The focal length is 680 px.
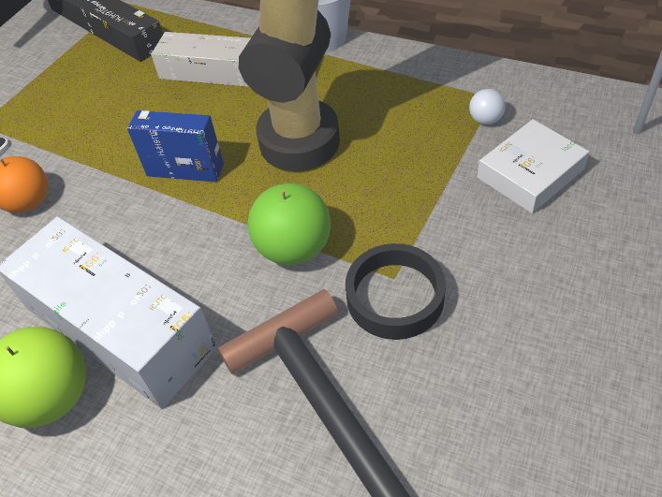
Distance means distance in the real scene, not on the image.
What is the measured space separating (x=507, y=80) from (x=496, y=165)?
175 mm

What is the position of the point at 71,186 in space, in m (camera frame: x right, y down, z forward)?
(-0.293, -0.070, 0.775)

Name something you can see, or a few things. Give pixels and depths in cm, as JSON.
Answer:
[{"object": "box", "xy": [532, 165], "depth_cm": 70.3}]

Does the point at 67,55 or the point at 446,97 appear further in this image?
the point at 67,55

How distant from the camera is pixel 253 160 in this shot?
2.552 feet

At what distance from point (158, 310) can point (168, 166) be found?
23.0 cm

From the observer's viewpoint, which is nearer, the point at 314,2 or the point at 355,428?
the point at 355,428

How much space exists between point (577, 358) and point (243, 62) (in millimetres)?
414

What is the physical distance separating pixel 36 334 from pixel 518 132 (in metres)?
0.514

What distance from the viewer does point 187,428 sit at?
1.919 ft

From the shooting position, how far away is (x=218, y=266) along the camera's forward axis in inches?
27.12

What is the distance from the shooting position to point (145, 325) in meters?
0.568

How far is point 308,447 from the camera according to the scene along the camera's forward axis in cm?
56.6

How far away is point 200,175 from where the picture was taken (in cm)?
75.6

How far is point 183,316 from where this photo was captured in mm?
570

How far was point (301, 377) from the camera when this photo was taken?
58.0 cm

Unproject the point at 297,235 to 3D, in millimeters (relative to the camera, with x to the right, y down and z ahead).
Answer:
(-31, -12, 630)

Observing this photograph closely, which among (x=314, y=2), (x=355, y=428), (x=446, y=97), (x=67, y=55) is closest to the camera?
(x=355, y=428)
